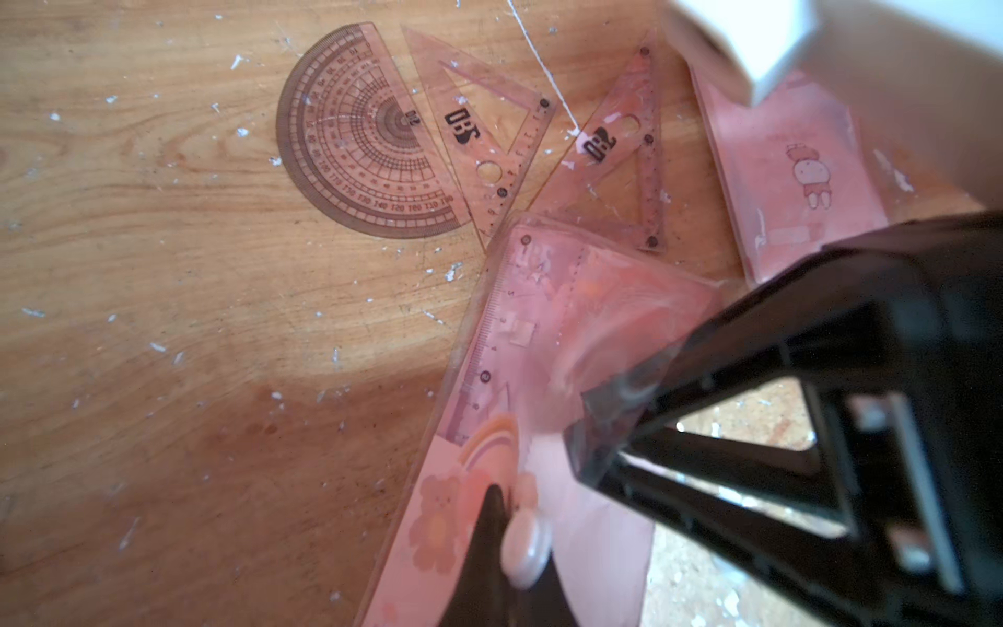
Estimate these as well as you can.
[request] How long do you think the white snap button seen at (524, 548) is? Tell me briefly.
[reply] around 0.017 m
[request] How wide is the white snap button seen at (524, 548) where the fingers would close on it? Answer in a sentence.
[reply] I'd estimate 0.010 m.
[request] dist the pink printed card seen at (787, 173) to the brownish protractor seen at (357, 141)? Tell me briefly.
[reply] approx 0.197 m
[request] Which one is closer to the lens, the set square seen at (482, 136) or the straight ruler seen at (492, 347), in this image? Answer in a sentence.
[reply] The closer one is the straight ruler.
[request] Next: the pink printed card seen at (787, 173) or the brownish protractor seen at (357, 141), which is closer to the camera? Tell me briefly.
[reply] Looks like the brownish protractor.
